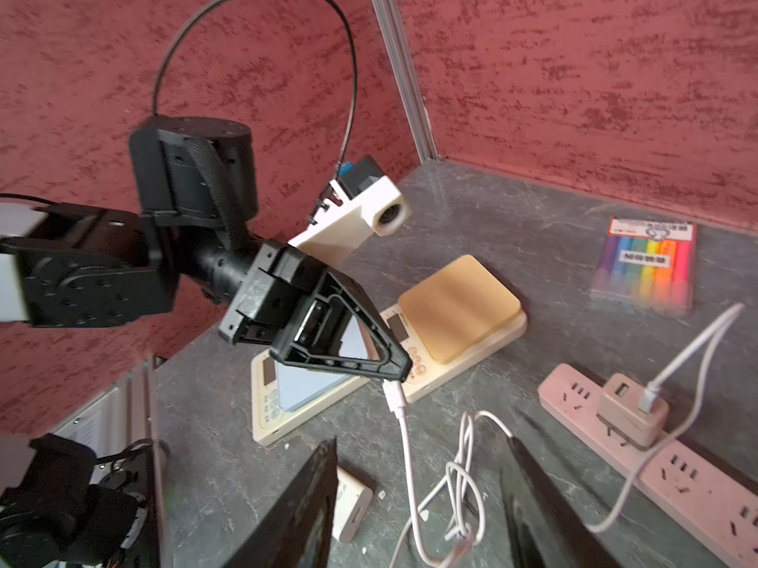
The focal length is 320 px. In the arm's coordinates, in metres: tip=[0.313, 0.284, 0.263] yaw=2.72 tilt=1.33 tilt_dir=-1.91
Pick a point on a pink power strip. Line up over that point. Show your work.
Pink power strip: at (734, 523)
Spot straight below the gripper: below the picture
Gap right in the picture ≈ 0.156 m
Gap up in the picture ≈ 0.025 m
Picture right, in the arm's axes = (cos(yaw), sin(yaw)) = (cos(2.72), sin(2.72)) = (-0.912, 0.409)
Picture up, in the arm's axes = (-sin(yaw), cos(yaw)) = (-0.409, -0.912)
Move = gap right × picture right + gap up × picture up = 0.156 × (-0.912, 0.409) + 0.025 × (-0.409, -0.912) = (-0.152, 0.041) m
Target = tip + move = (0.313, 0.284) + (-0.152, 0.041) = (0.161, 0.325) m
Length of the move = √((-0.152)² + 0.041²) = 0.157 m
Lined up before moving (within 0.02 m)? 0.157 ≥ 0.02, so no
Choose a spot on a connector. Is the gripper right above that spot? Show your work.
Connector: at (639, 426)
Spot straight below the gripper: below the picture
Gap right in the picture ≈ 0.116 m
Gap up in the picture ≈ 0.075 m
Picture right, in the arm's axes = (cos(yaw), sin(yaw)) = (cos(2.72), sin(2.72)) = (-0.912, 0.409)
Picture up, in the arm's axes = (-sin(yaw), cos(yaw)) = (-0.409, -0.912)
Move = gap right × picture right + gap up × picture up = 0.116 × (-0.912, 0.409) + 0.075 × (-0.409, -0.912) = (-0.136, -0.021) m
Target = tip + move = (0.313, 0.284) + (-0.136, -0.021) = (0.177, 0.263) m
Length of the move = √((-0.136)² + (-0.021)²) = 0.138 m
Lined up (within 0.02 m)? 0.138 ≥ 0.02, so no
